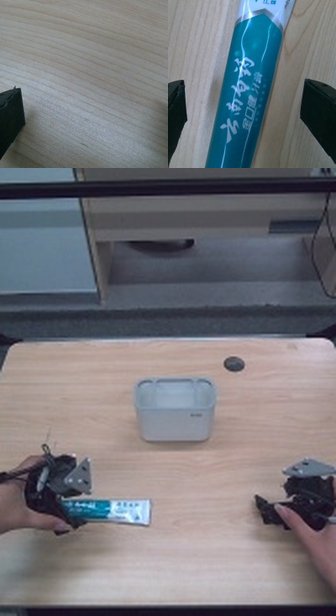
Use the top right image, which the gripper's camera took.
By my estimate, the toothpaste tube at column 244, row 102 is 11.4 centimeters from the camera.
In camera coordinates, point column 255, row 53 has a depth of 11.5 centimeters.
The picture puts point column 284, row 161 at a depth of 13.9 centimeters.
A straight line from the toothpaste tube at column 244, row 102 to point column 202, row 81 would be 4.4 centimeters long.
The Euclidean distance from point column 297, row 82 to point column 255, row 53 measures 4.2 centimeters.
